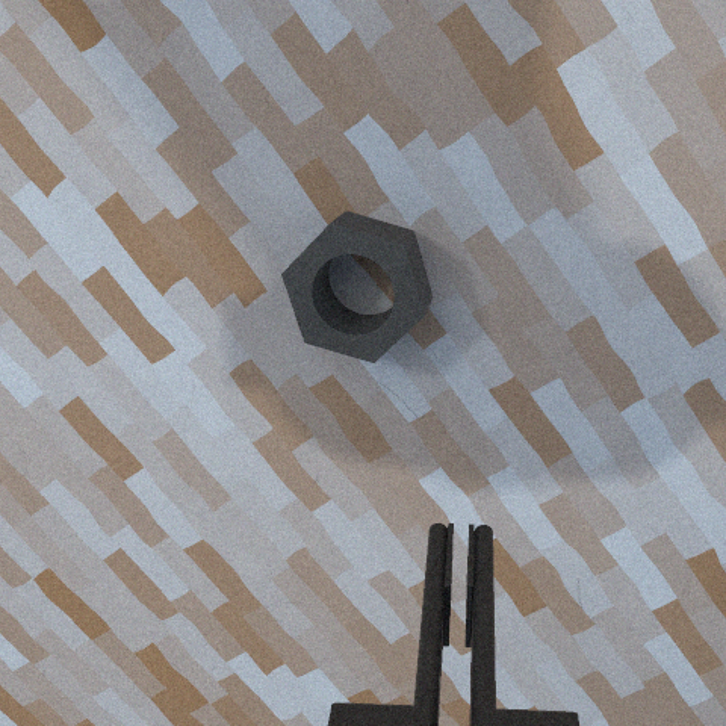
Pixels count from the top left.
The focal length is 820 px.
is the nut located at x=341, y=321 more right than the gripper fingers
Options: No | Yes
No
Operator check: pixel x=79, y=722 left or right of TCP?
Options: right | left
left
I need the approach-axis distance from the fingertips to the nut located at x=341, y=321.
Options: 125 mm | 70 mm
70 mm
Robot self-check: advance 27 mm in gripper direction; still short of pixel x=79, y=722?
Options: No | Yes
Yes
